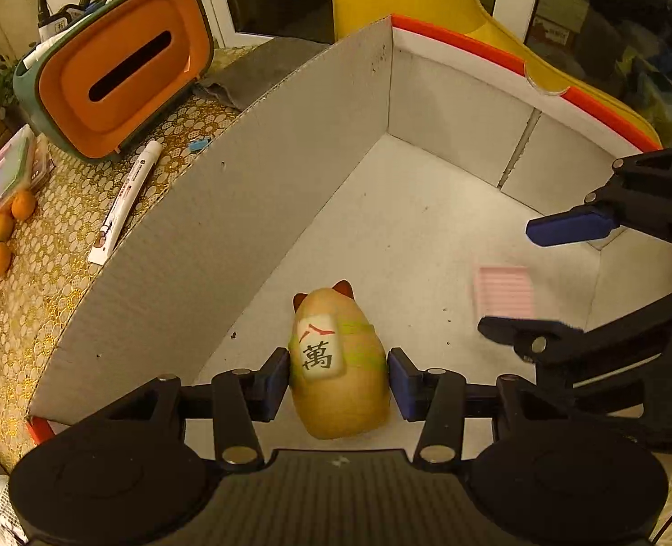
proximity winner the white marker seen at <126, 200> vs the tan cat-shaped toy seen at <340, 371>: The tan cat-shaped toy
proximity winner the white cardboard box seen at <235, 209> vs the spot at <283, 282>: The white cardboard box seen at <235, 209>
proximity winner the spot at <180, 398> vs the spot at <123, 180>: The spot at <180, 398>
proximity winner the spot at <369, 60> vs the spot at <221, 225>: The spot at <221, 225>
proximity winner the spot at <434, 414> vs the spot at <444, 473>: The spot at <444, 473>
